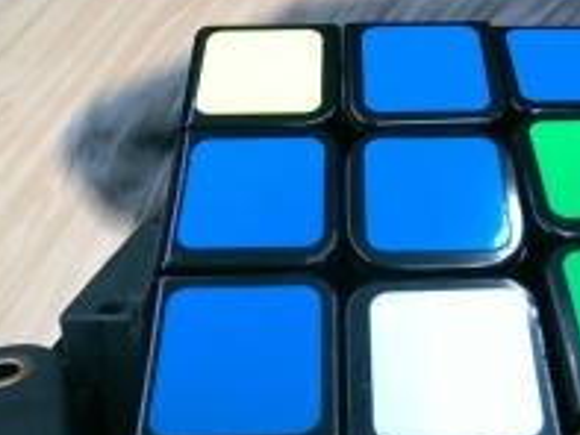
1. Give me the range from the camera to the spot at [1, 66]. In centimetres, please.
Approximately 41.0 cm
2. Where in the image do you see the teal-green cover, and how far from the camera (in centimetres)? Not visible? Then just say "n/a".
n/a
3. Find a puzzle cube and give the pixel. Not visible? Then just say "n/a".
[434, 218]
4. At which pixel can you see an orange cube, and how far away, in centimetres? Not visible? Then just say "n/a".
n/a
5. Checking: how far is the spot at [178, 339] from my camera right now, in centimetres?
Approximately 7.1 cm
